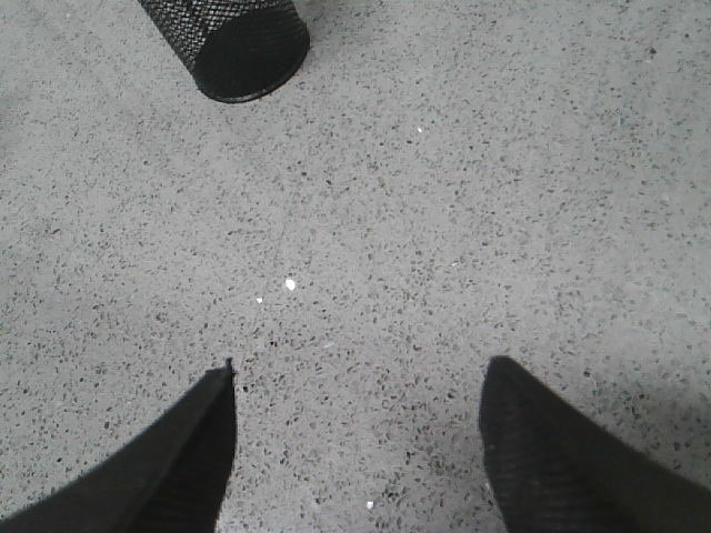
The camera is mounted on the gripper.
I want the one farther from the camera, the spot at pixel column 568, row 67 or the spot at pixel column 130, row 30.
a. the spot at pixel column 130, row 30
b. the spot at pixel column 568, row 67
a.
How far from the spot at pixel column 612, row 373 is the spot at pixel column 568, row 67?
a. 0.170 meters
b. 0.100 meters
a.
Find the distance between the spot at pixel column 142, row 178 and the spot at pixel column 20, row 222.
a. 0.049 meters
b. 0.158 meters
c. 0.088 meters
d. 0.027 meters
c.
